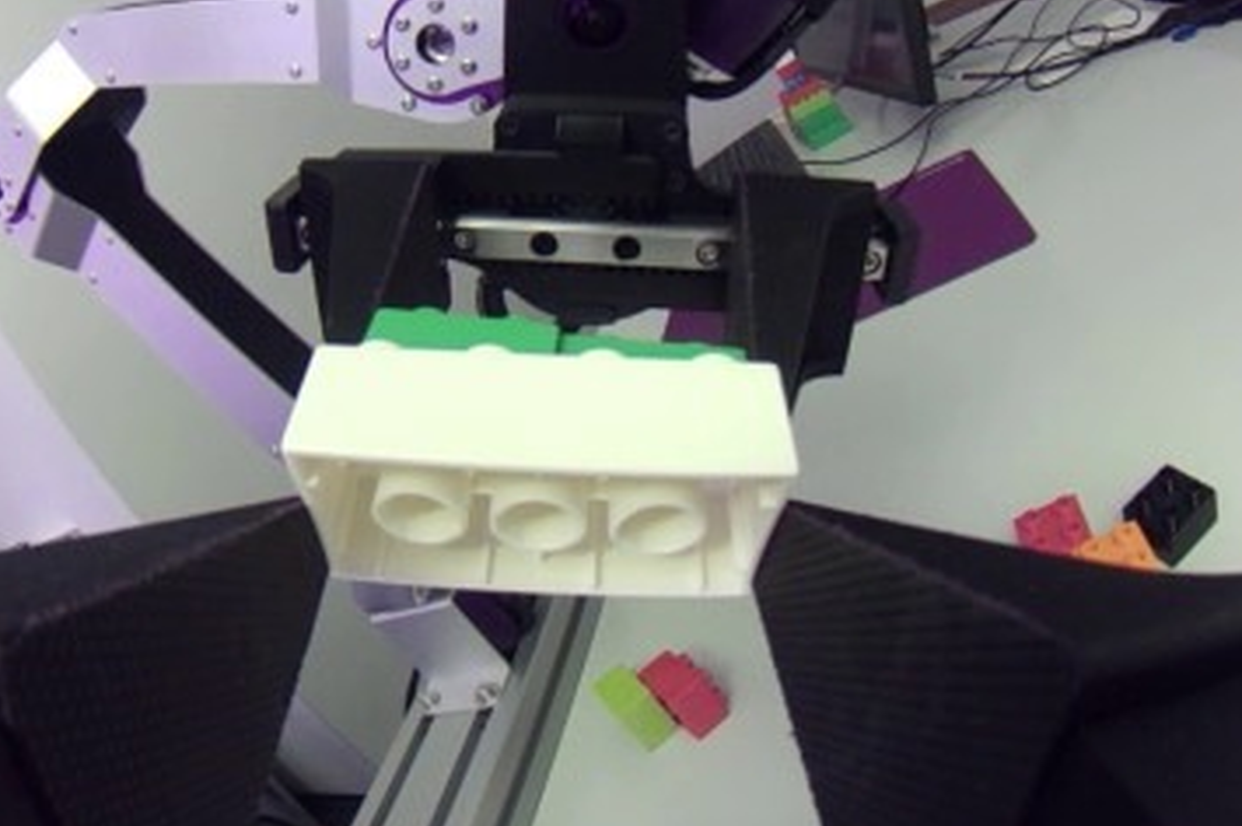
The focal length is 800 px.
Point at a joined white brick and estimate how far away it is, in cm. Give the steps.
Pixel: (540, 460)
Opposite edges: (284, 464), (791, 480)
Span in pixels = sqrt((791 - 284)**2 + (480 - 464)**2) = 507 px
True span ~ 6.5 cm
Distance = focal length * true span / span in pixels = 800 * 6.5 / 507 = 10.3 cm
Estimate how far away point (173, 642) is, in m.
0.07
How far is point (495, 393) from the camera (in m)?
0.10
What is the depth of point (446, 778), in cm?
32.7
